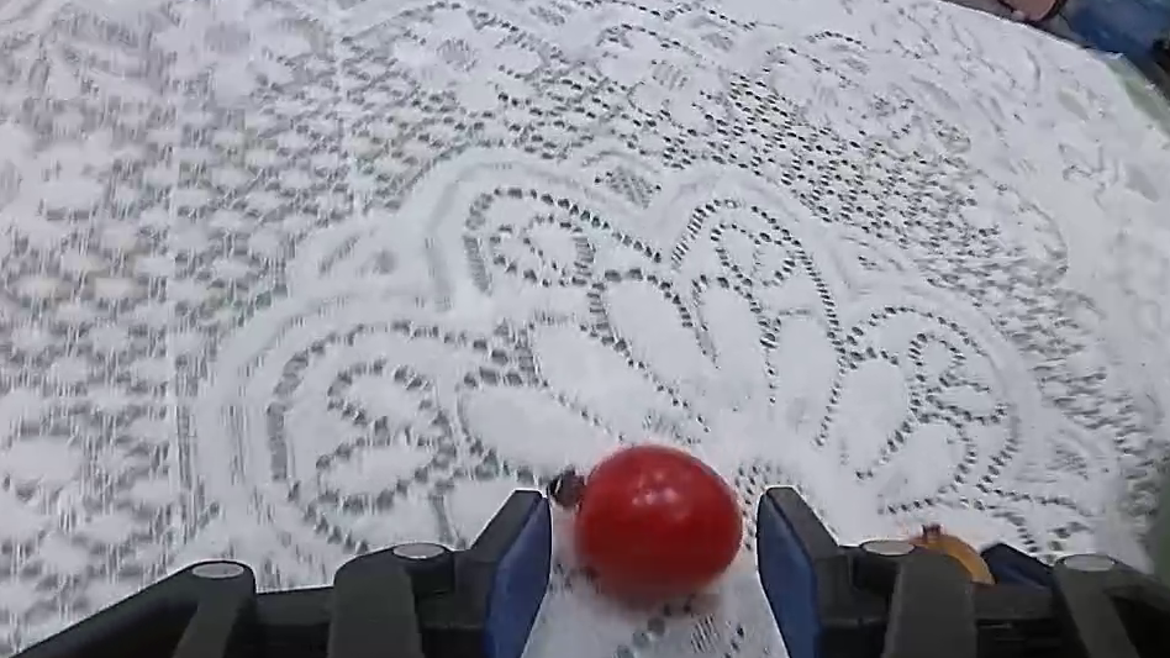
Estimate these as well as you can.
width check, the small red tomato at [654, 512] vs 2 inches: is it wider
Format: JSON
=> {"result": false}
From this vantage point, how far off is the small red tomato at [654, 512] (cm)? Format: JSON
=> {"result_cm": 16.8}
